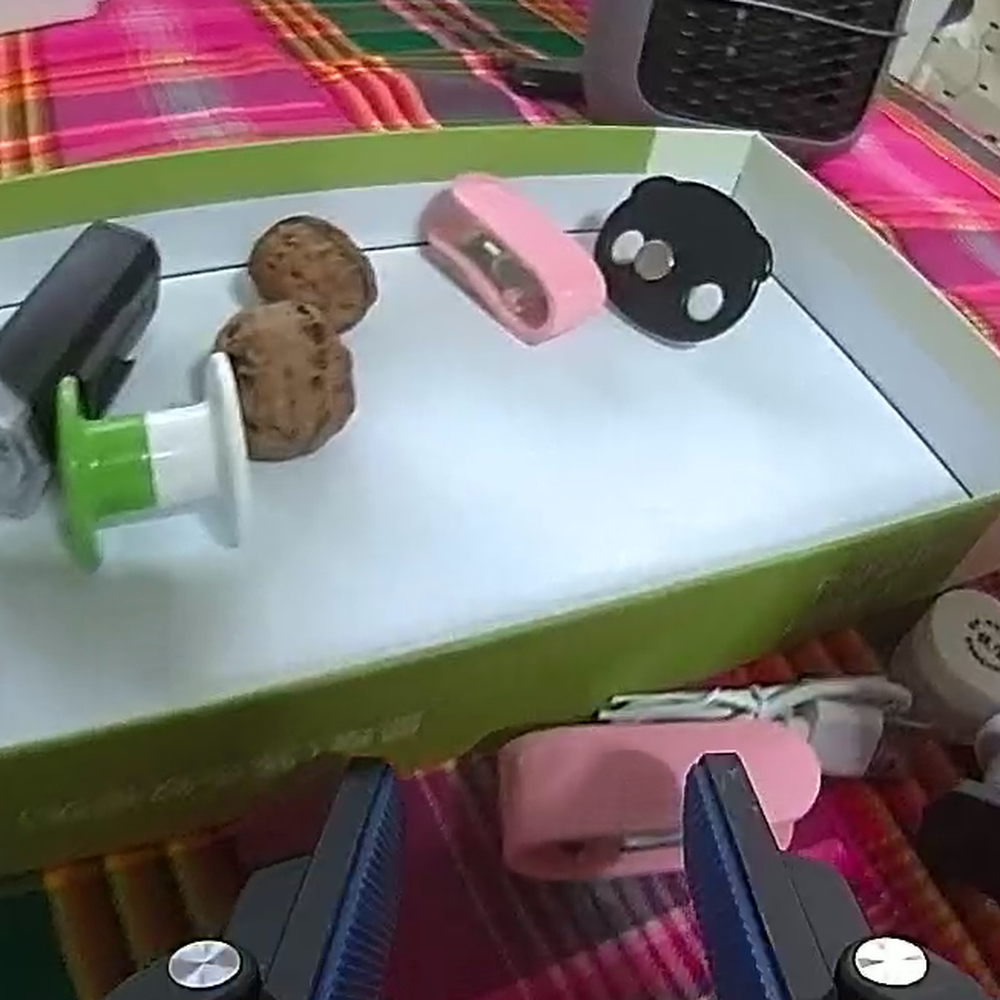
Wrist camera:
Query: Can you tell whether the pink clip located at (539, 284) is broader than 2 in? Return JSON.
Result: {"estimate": false}
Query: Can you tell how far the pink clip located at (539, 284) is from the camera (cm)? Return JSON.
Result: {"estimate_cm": 21.9}
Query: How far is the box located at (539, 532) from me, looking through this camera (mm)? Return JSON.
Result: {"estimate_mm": 186}
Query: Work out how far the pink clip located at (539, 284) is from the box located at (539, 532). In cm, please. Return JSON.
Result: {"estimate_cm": 6.8}
